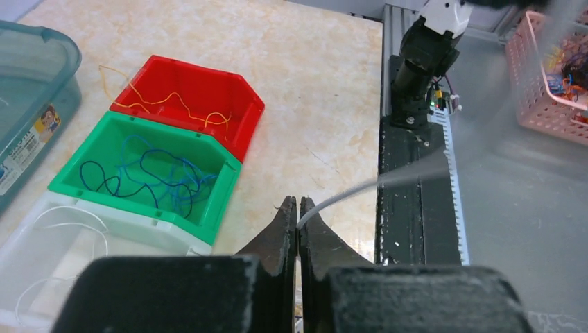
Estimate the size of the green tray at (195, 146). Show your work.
Real size: about 18.3 cm
Edge pixels: (80, 146), (229, 197)
Size in the image = sqrt((229 - 80)^2 + (197 - 146)^2) = 157 px
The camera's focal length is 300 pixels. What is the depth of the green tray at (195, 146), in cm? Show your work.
Distance = focal length * real size / size in the image = 300 * 18.3 / 157 = 35.0 cm
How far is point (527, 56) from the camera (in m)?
0.604
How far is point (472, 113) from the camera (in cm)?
58.5
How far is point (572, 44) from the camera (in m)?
0.665
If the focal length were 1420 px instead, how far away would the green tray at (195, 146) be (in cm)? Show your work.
Distance = focal length * real size / size in the image = 1420 * 18.3 / 157 = 165.5 cm
